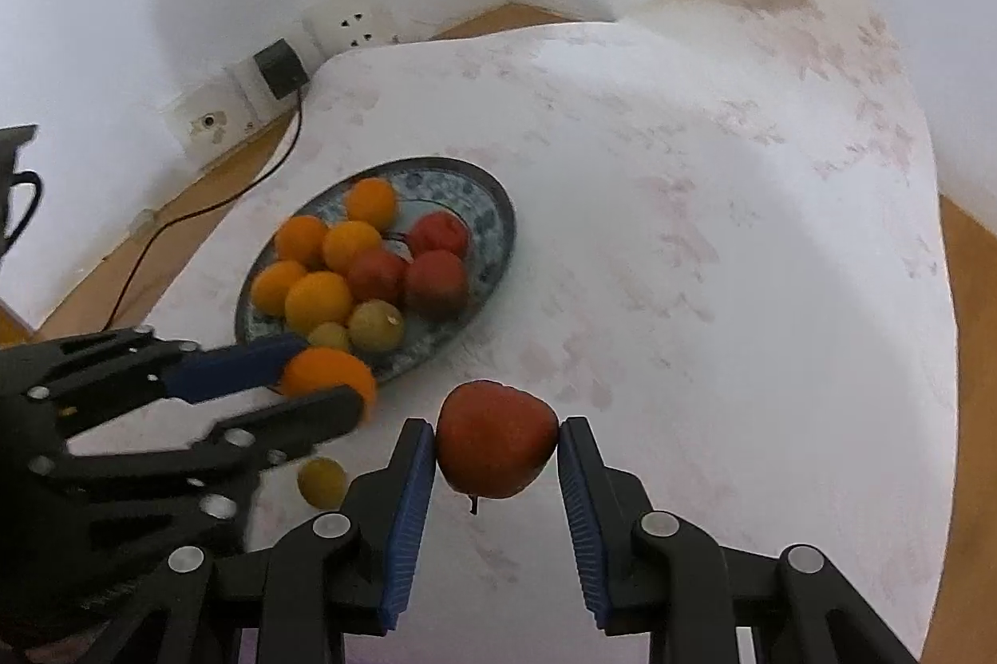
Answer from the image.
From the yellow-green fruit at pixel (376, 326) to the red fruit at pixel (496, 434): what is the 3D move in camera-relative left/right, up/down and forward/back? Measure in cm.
right by 5.7 cm, down by 2.0 cm, back by 11.4 cm
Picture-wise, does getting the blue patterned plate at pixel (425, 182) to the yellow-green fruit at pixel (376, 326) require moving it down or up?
down
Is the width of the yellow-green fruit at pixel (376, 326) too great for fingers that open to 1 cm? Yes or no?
yes
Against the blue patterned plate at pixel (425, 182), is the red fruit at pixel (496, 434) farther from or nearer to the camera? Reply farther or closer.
closer
